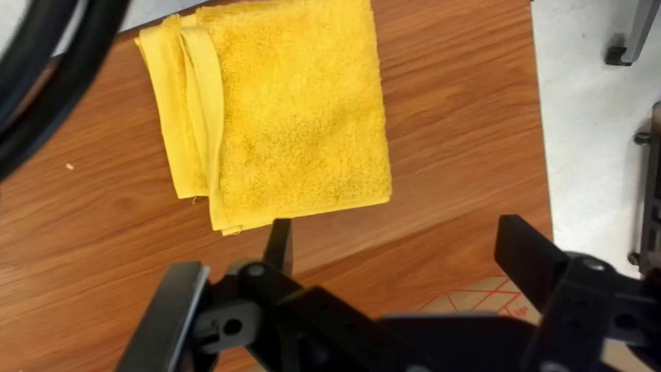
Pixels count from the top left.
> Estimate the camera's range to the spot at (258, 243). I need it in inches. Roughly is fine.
Approx. 13 inches
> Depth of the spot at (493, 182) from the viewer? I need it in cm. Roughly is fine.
Approx. 34 centimetres
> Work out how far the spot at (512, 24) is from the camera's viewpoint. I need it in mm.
Approx. 301 millimetres
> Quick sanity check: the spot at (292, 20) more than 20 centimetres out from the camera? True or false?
True
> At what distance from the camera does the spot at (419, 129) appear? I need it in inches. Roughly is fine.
Approx. 13 inches
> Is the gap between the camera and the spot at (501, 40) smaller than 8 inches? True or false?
False
